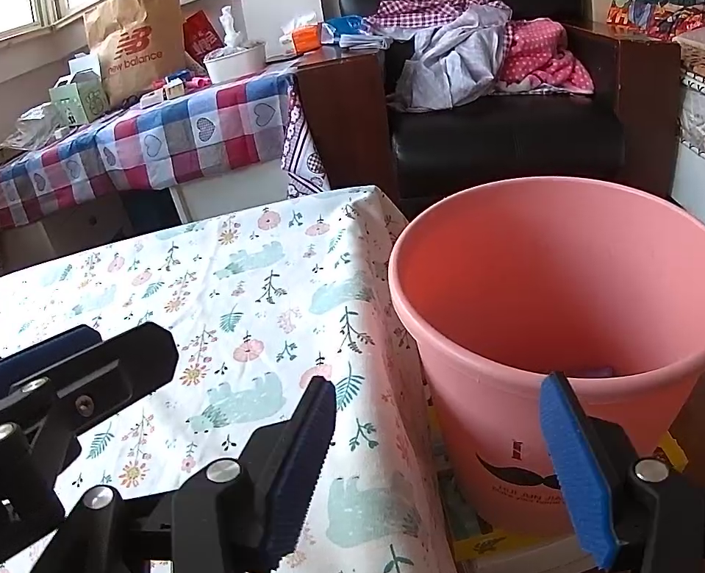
I want to know how far the surface at 256,353 is from the camera. [cm]

29.7 centimeters

What's the spatial distance between the surface at 175,556 and the surface at 59,341? [cm]

12.0 centimeters

Now determine: the surface at 557,444 or the surface at 175,556, which is farther from the camera?

The surface at 557,444

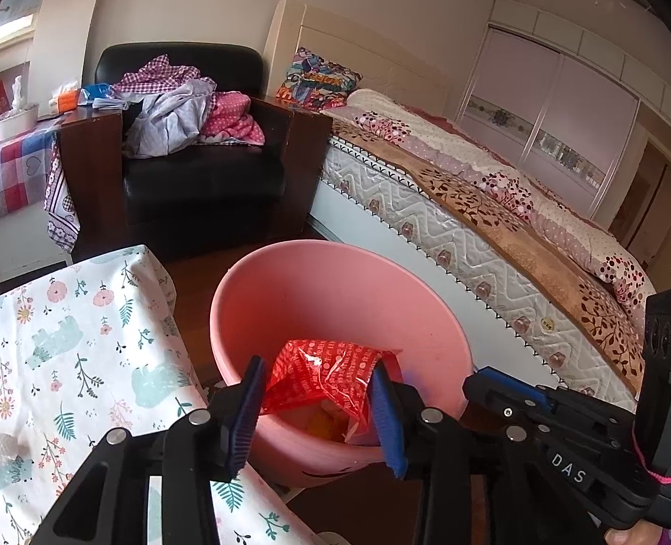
I want to know how far the surface at 196,389 is from the camera. [cm]

17.5 centimeters

What's the spatial distance between the surface at 388,208 and the surface at 78,280? [cm]

88.3 centimeters

Now determine: the surface at 312,233 or the surface at 78,280, which is farther from the camera?

The surface at 312,233

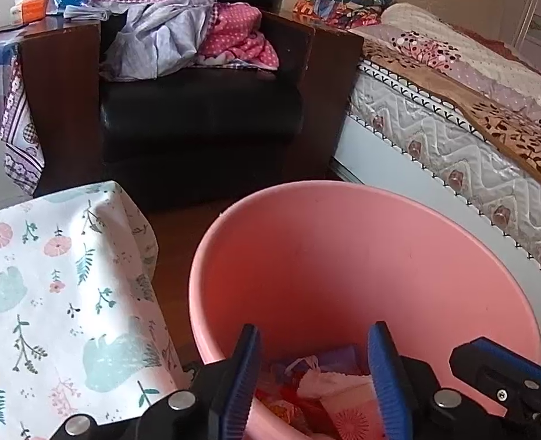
I want to know how far the surface at 389,188 is from the camera. [cm]

101.7 centimeters

What's the spatial distance between the surface at 153,36 and the surface at 413,113? [cm]

71.0 centimeters

Now determine: the surface at 413,113 or the surface at 191,286, which is farther from the camera?

The surface at 413,113

